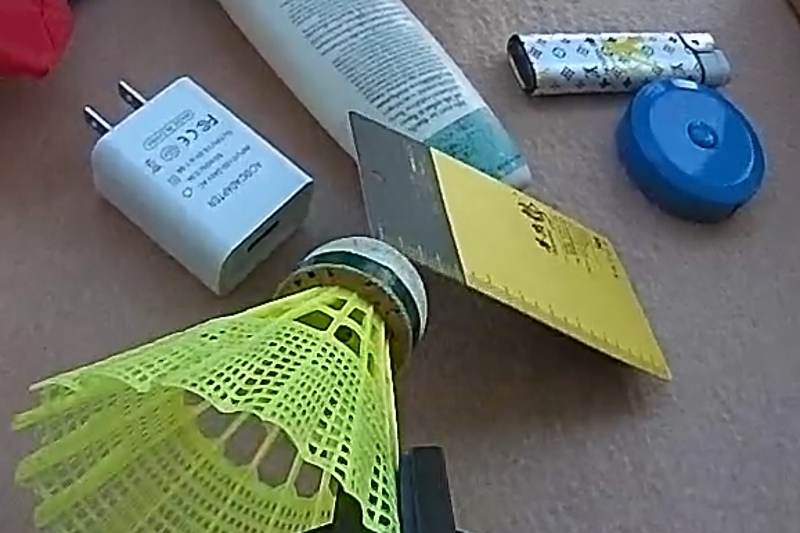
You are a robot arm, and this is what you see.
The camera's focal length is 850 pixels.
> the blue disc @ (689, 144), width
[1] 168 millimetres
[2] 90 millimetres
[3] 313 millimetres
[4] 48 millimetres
4
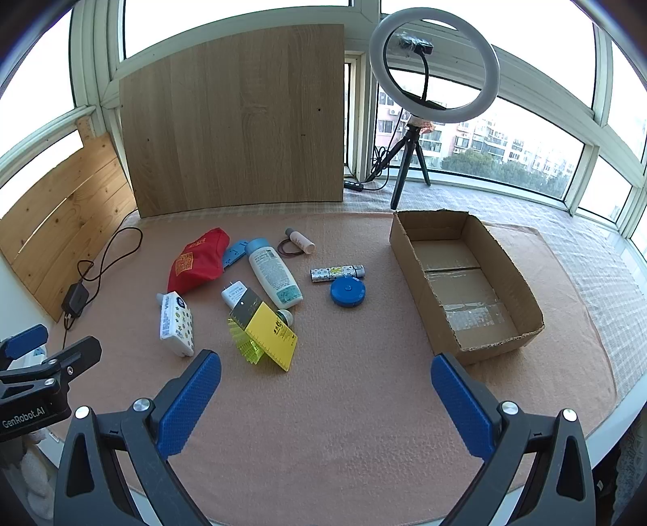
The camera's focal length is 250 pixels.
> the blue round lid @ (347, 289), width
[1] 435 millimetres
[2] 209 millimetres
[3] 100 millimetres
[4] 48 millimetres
4
